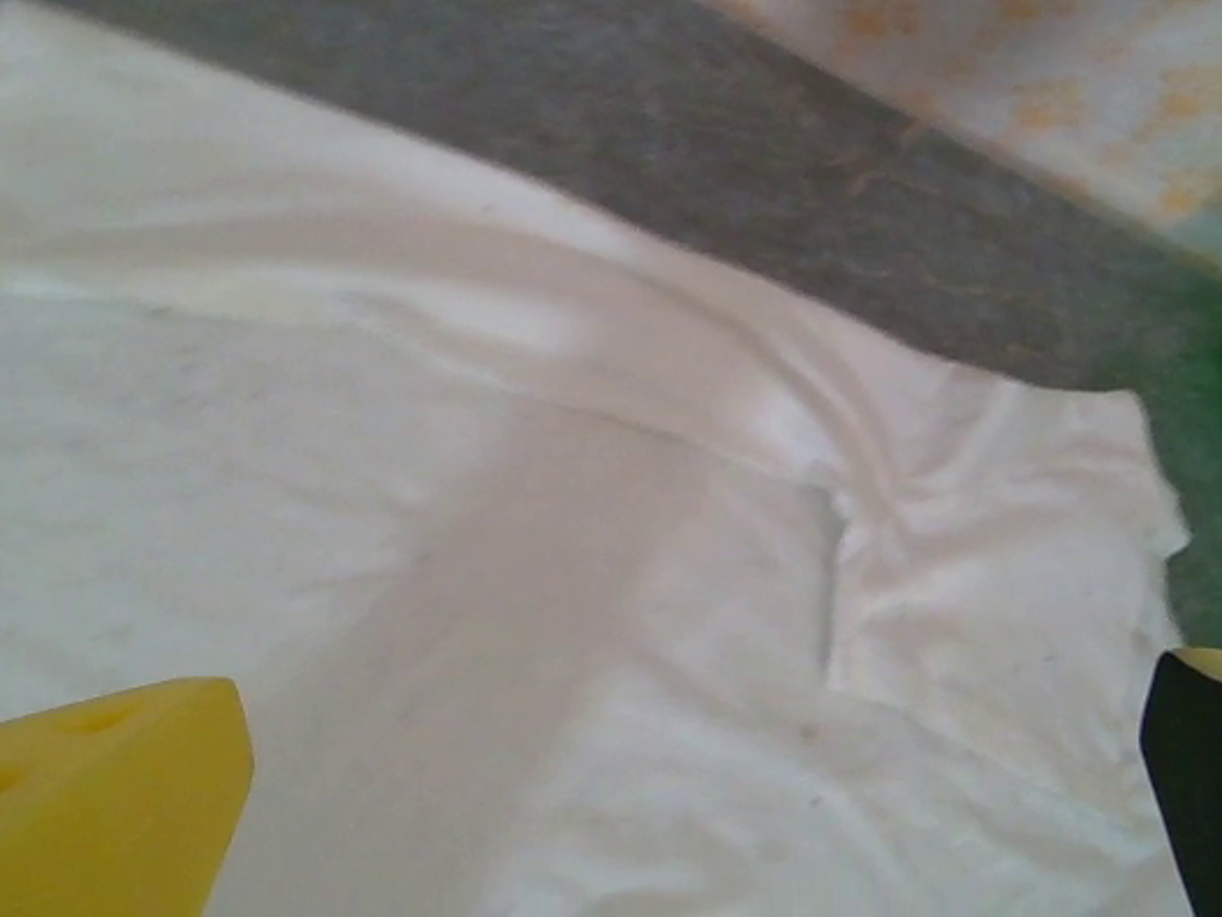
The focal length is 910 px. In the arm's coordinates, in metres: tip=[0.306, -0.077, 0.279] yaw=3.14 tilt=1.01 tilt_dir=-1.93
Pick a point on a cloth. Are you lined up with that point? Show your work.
Cloth: pixel (623, 587)
Spot straight below the gripper: (323, 785)
Gap right in the picture ≈ 0.108 m
Gap up in the picture ≈ 0.077 m
Picture right, in the arm's axes = (cos(yaw), sin(yaw)) = (cos(3.14), sin(3.14)) = (-1.000, 0.002)
Picture up, in the arm's axes = (-sin(yaw), cos(yaw)) = (-0.002, -1.000)
Move = gap right · picture right + gap up · picture up = 0.108 · (-1.000, 0.002) + 0.077 · (-0.002, -1.000) = (-0.108, -0.077) m
Goal = tip + move = (0.306, -0.077) + (-0.108, -0.077) = (0.198, -0.154) m
Length of the move = √((-0.108)² + (-0.077)²) = 0.133 m
Lined up (within 0.02 m)? 0.133 ≥ 0.02, so no
